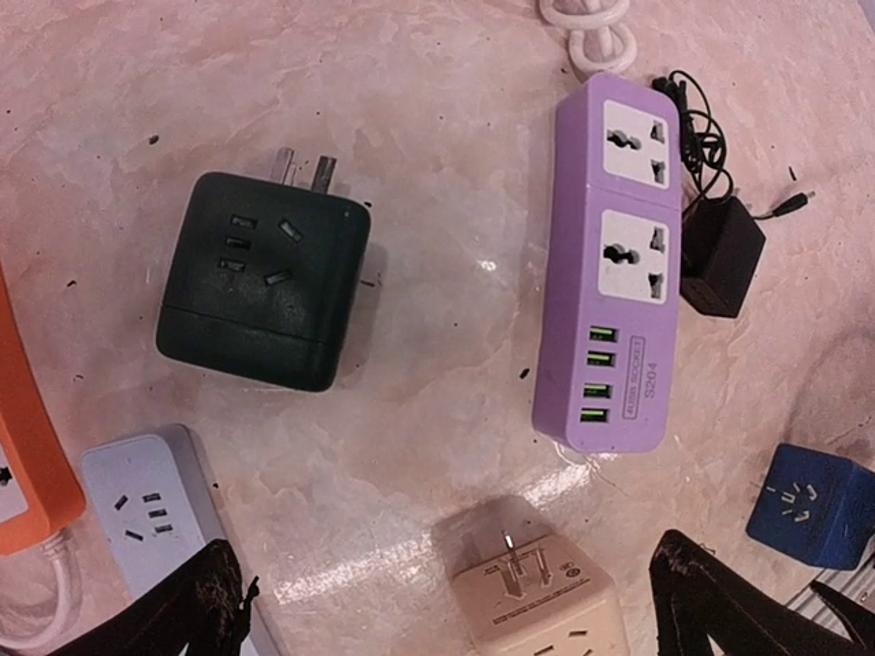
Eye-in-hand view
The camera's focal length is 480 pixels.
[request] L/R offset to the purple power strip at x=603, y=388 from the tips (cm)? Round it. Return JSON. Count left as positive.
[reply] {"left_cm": -6}
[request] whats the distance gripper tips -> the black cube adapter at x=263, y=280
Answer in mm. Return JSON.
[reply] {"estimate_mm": 89}
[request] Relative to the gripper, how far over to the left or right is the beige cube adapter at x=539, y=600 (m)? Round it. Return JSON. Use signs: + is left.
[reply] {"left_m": -0.04}
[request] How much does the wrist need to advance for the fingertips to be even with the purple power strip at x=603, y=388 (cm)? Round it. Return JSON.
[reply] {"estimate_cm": 9}
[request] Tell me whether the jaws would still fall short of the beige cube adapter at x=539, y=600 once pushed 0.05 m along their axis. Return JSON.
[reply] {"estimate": false}
